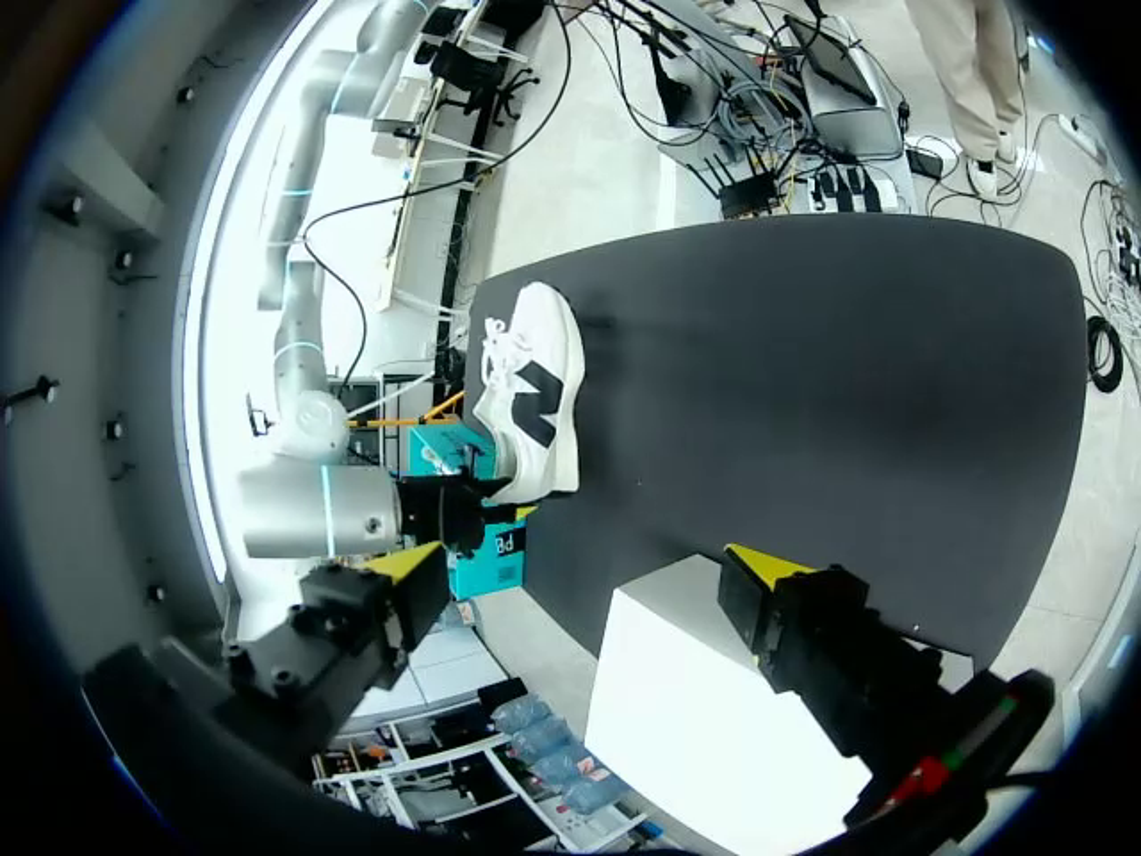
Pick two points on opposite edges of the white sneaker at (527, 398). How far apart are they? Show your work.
True span ~ 28.4 cm
Endpoints: (523, 501), (533, 280)
Apparent span = sqrt((533 - 523)**2 + (501 - 280)**2) = 221 px
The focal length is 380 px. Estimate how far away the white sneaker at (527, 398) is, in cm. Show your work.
Distance = focal length * true span / apparent span = 380 * 28.4 / 221 = 48.8 cm
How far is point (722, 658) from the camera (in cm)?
23.6
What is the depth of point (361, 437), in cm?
264.6
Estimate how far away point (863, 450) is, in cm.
27.6
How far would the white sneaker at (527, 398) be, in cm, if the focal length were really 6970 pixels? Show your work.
Distance = focal length * true span / apparent span = 6970 * 28.4 / 221 = 895.7 cm
